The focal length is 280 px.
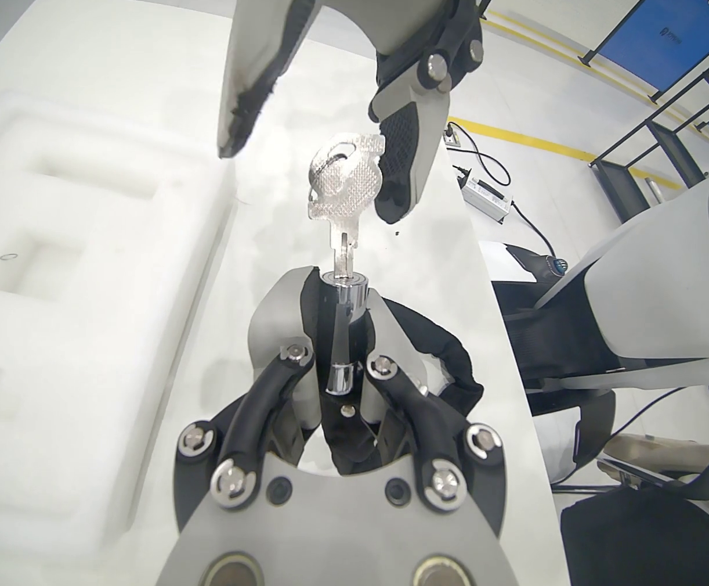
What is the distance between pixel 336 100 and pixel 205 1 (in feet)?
5.790

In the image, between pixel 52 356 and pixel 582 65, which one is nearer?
pixel 52 356

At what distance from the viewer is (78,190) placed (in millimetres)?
195

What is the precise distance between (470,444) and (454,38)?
0.131 m

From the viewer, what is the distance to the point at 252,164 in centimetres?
30.2

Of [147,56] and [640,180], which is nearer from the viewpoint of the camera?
[147,56]

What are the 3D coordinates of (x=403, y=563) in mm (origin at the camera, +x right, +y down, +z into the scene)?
(9, 48, 47)

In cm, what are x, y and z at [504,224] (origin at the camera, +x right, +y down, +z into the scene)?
(74.8, -34.1, 140.3)

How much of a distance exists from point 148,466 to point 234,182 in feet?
0.835

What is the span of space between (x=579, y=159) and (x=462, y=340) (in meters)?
2.380

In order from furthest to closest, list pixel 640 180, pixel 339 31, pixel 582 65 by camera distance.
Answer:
1. pixel 582 65
2. pixel 640 180
3. pixel 339 31

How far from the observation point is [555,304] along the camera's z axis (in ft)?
2.195

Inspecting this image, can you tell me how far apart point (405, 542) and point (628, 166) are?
302.0 centimetres

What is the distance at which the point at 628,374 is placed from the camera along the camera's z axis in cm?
41.9

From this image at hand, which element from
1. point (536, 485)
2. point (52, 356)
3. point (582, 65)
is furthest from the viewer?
point (582, 65)

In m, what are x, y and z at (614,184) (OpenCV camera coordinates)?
(1.787, -0.746, 1.872)

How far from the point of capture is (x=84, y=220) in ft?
0.619

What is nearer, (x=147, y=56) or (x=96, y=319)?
(x=96, y=319)

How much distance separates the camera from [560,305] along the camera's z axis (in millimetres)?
660

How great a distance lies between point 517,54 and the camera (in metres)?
2.314

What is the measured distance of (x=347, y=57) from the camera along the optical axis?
17.82 inches

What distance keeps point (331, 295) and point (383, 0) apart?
0.353 feet

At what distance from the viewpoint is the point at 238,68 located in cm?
8.1
